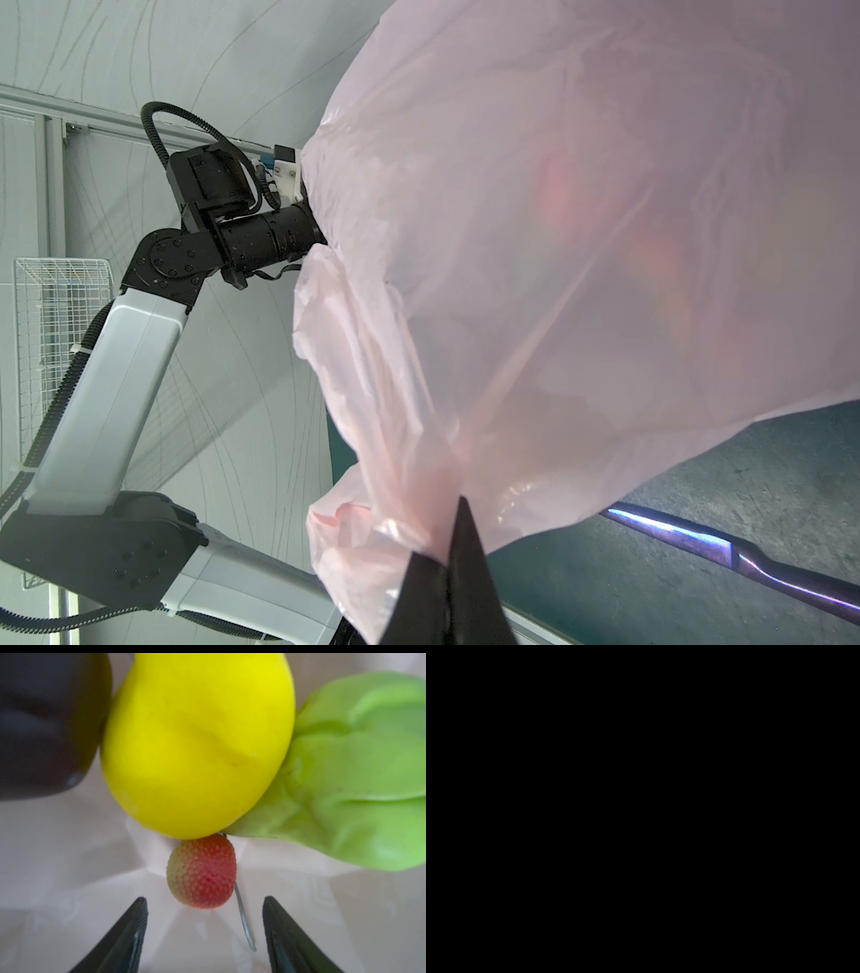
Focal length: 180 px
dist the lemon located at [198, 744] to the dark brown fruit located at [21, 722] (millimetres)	37
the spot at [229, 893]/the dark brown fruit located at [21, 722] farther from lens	spot at [229, 893]
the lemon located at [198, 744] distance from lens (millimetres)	49
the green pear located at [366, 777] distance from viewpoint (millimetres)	51
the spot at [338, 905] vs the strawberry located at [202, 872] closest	strawberry located at [202, 872]
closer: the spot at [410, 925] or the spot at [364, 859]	spot at [364, 859]
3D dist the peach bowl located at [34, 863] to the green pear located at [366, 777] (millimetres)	134
